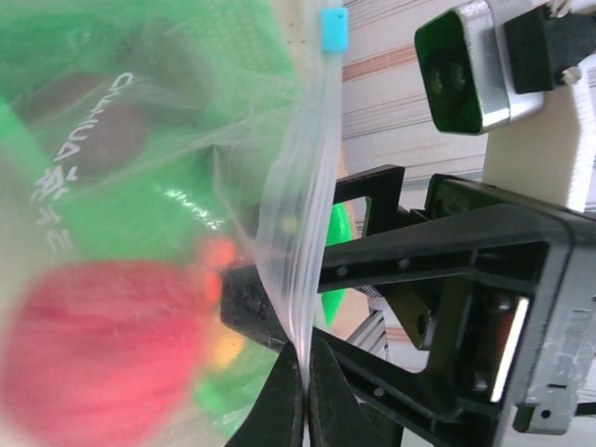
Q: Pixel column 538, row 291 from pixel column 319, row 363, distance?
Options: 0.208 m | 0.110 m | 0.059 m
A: 0.059 m
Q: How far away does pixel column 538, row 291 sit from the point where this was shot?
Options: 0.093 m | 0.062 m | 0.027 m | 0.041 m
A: 0.093 m
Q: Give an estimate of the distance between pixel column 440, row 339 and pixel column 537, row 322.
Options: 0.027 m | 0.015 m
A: 0.027 m
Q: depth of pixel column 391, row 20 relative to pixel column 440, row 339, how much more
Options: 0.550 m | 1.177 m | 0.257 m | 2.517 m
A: 0.550 m
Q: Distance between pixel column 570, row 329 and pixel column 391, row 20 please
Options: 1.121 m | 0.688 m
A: 0.688 m
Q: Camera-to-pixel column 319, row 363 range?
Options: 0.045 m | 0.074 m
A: 0.074 m
